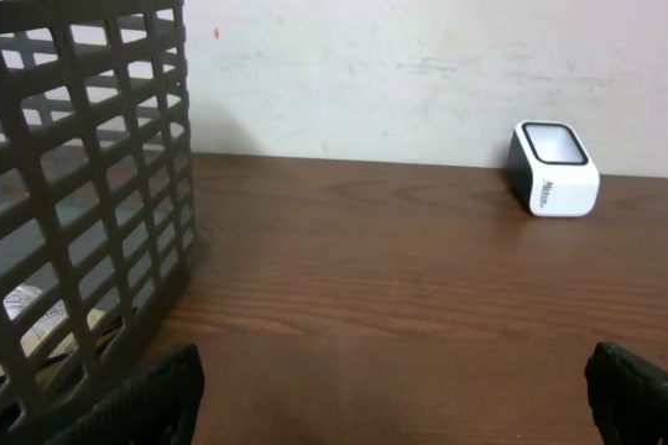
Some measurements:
- the grey basket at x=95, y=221 lateral offset from jaws (inches; use signs: + is right): -5.9
- the grey basket distance along gripper axis (inches): 4.3
